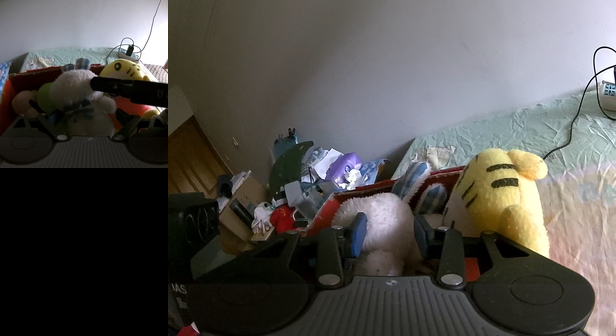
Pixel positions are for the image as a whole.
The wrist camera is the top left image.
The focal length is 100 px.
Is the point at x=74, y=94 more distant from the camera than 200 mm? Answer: nope
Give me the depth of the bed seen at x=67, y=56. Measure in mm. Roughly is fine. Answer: 507 mm
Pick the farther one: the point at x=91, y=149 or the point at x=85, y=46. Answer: the point at x=85, y=46
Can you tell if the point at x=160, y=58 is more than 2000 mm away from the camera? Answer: nope
